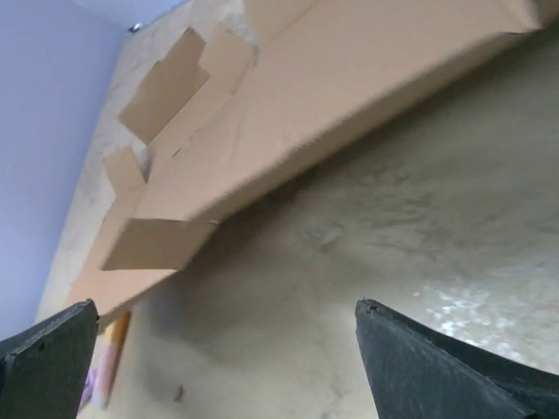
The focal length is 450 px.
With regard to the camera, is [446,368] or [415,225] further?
[415,225]

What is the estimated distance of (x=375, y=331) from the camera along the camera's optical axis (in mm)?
131

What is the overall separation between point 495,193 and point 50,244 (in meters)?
0.779

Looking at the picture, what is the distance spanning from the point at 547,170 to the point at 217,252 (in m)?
0.284

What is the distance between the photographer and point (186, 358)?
42.3 cm

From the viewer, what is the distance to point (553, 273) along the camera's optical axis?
23.7 centimetres

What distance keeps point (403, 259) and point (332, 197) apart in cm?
8.1

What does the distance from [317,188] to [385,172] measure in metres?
0.063

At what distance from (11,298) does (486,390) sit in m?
0.870

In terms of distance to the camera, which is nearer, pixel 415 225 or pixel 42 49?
pixel 415 225

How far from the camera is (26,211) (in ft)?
2.548

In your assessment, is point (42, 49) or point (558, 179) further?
point (42, 49)

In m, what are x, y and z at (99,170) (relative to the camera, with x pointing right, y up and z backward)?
(-0.320, 0.068, -0.763)

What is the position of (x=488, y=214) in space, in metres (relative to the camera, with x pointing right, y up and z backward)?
(0.119, -0.003, -0.268)

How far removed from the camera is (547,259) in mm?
240

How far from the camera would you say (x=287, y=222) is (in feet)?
1.258

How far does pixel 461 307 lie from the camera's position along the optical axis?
26.2 cm

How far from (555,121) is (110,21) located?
0.830 m

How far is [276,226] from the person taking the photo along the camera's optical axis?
39.1 cm

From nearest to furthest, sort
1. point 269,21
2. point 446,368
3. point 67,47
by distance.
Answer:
1. point 446,368
2. point 269,21
3. point 67,47

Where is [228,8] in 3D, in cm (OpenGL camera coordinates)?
(-6.8, 26.3, -58.3)

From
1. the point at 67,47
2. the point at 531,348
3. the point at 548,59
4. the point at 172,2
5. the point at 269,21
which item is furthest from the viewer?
the point at 67,47

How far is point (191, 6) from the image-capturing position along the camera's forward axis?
677mm
